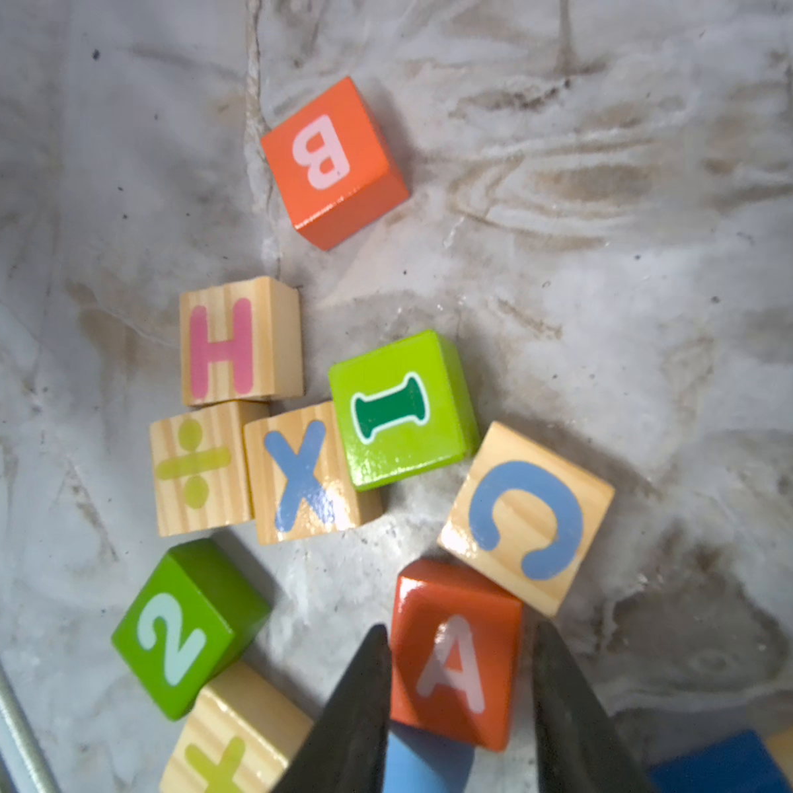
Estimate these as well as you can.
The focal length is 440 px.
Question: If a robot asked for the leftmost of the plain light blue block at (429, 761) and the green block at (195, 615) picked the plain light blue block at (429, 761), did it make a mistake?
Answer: yes

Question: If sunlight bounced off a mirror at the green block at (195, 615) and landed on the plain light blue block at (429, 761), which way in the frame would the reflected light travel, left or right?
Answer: right

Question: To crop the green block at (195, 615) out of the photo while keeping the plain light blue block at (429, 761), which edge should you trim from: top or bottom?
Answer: top

